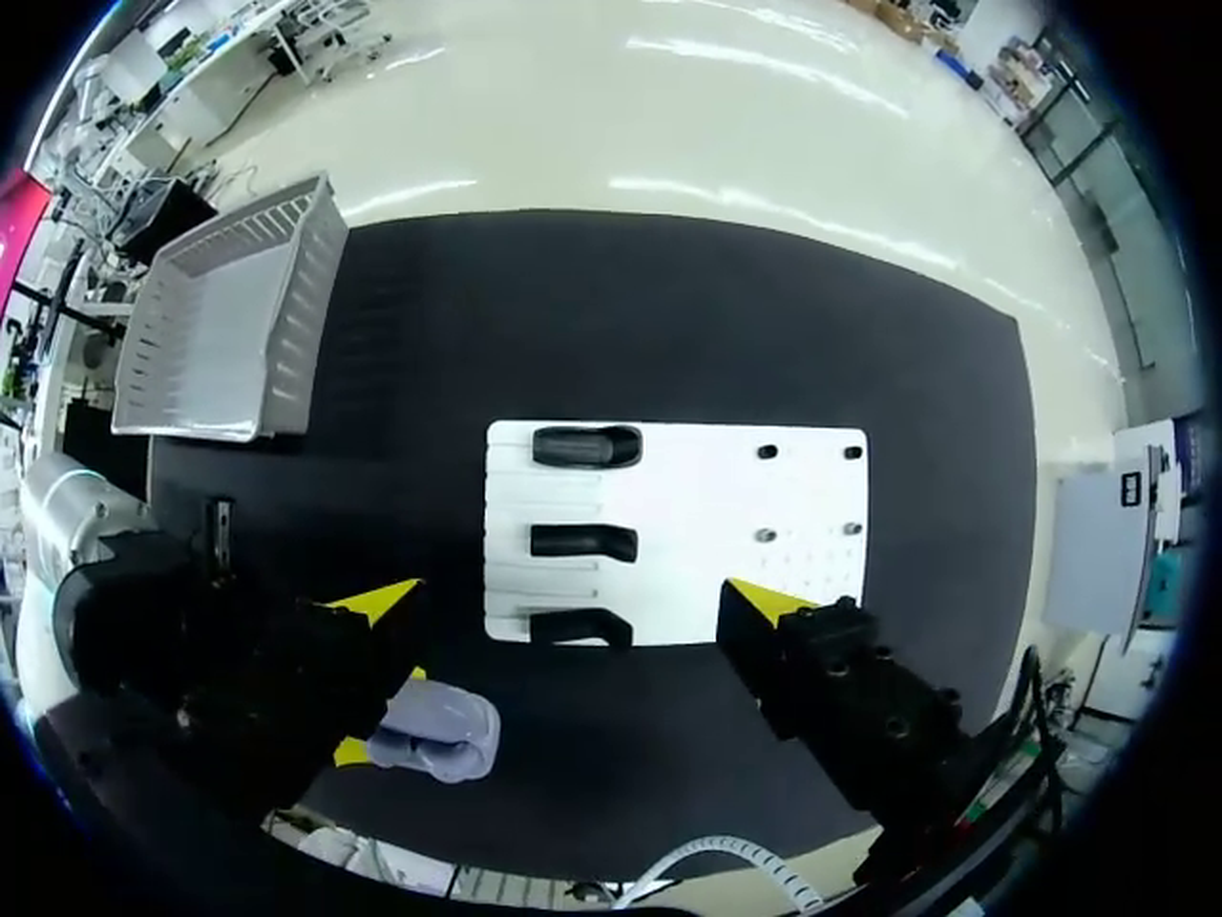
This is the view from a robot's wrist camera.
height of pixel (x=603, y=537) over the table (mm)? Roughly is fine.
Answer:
It's 25mm up.
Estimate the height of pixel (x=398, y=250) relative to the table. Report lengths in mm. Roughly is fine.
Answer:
It's 0mm up.
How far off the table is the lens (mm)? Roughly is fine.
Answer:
It's 275mm up.
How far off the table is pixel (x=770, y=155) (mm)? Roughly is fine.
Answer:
It's 19mm up.
